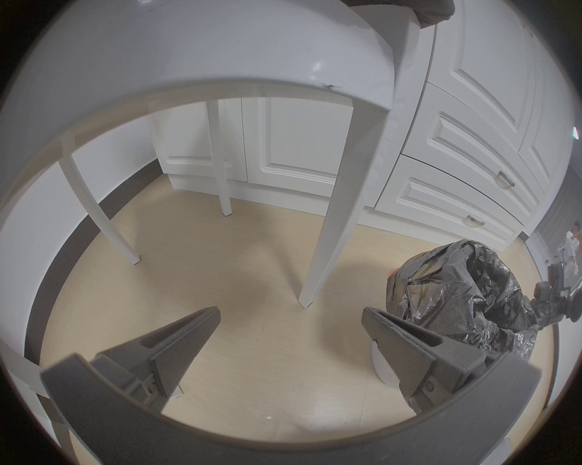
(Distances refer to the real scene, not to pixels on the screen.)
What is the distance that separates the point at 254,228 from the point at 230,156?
23.1 cm

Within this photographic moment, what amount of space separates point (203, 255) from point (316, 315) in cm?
32.1

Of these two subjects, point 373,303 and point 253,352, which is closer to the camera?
point 253,352

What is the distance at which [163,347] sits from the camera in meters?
0.042

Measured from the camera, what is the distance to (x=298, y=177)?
1.414 ft

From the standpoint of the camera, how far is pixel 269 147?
0.386 m

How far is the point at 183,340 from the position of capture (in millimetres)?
53

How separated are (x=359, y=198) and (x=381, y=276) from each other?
364 millimetres

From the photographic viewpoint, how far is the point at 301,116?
12.23 inches

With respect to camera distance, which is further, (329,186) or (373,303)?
(329,186)

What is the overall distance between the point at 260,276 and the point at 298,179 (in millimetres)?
285

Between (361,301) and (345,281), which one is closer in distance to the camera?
(361,301)

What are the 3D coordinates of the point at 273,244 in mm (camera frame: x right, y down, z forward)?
(-44, 33, 434)

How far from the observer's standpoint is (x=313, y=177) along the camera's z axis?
0.426 metres

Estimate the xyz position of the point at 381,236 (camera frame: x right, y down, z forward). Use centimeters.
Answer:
(30.9, 1.2, 48.3)

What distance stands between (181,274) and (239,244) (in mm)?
174

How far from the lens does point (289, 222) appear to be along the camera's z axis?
0.496 metres

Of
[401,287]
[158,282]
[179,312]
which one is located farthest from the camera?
[158,282]

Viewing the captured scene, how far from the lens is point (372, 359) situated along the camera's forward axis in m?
0.243

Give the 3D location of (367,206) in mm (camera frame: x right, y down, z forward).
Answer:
(241, -81, 453)

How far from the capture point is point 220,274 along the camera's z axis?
358 millimetres

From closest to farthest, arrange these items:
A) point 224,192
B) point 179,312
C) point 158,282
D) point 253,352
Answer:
point 253,352
point 179,312
point 158,282
point 224,192

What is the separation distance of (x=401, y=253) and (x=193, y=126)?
2.488ft
